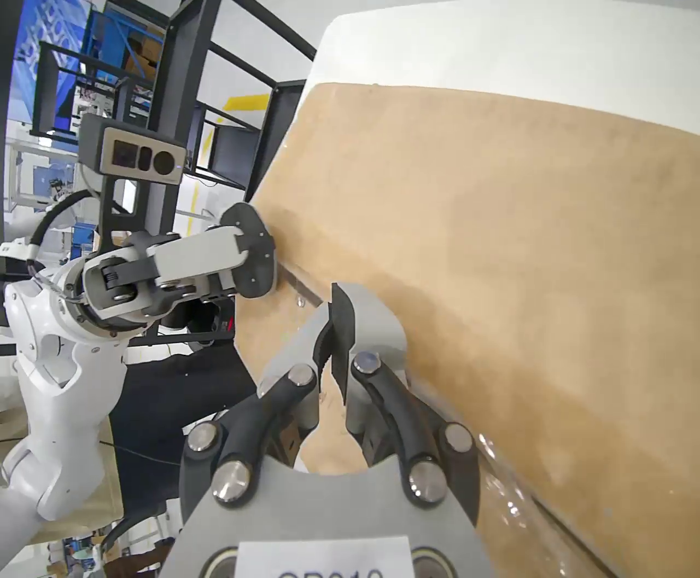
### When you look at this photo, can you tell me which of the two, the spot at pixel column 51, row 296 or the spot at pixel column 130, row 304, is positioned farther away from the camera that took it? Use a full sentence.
Of the two, the spot at pixel column 51, row 296 and the spot at pixel column 130, row 304, the farther is the spot at pixel column 51, row 296.

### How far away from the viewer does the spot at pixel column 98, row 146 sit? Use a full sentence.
Seen from the camera, the spot at pixel column 98, row 146 lies at a depth of 16.5 cm.

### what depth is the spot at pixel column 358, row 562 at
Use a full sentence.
The photo places the spot at pixel column 358, row 562 at a depth of 5.2 cm.

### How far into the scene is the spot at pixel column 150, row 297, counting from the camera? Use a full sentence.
From the lens, the spot at pixel column 150, row 297 is about 16.4 cm away.

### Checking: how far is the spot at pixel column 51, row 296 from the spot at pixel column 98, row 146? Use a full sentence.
The real-world distance between the spot at pixel column 51, row 296 and the spot at pixel column 98, row 146 is approximately 12.0 cm.

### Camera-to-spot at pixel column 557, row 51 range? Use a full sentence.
The spot at pixel column 557, row 51 has a depth from the camera of 20.6 cm.

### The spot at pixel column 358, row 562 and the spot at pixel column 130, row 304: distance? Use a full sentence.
The estimated distance from the spot at pixel column 130, row 304 to the spot at pixel column 358, row 562 is 17.9 cm.

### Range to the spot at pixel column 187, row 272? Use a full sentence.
The scene depth at the spot at pixel column 187, row 272 is 14.6 cm.

